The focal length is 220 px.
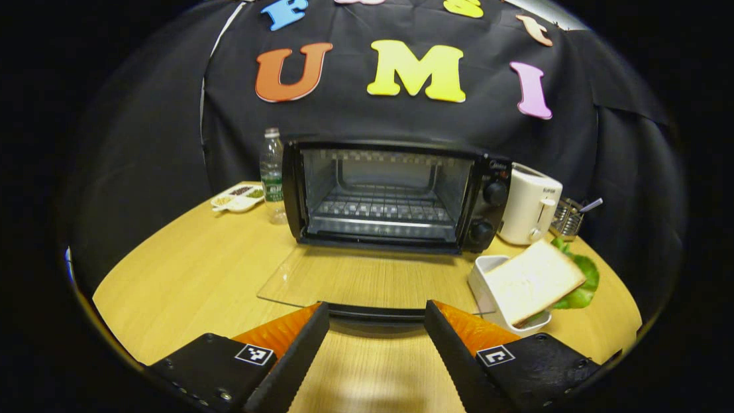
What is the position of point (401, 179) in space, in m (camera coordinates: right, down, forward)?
(0.082, -0.075, 0.505)

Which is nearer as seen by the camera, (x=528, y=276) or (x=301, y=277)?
(x=528, y=276)

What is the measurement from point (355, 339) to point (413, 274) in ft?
0.457

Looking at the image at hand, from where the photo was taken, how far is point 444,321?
102mm

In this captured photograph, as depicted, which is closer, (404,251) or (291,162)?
(291,162)

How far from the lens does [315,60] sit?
56.8 centimetres

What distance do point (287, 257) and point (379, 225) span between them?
0.165 m

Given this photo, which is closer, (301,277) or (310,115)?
(301,277)

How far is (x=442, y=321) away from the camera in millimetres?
102

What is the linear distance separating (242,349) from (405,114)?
717 millimetres

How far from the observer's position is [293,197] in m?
0.302

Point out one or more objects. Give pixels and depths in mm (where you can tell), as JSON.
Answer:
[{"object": "bottle", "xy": [272, 172], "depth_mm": 374}, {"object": "wire basket", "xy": [568, 219]}, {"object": "toaster", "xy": [529, 205], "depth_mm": 304}, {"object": "bread slice", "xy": [532, 280], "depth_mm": 180}, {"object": "electric oven", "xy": [397, 195]}, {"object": "divided dish", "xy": [238, 199], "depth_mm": 489}]

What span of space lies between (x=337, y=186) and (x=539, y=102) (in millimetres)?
803

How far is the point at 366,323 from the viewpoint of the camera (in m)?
0.185

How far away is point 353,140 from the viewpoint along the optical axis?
0.266 metres

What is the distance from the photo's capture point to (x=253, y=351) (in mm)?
62

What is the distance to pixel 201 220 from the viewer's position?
409 mm

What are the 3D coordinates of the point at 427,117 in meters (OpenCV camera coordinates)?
(0.191, -0.330, 0.613)
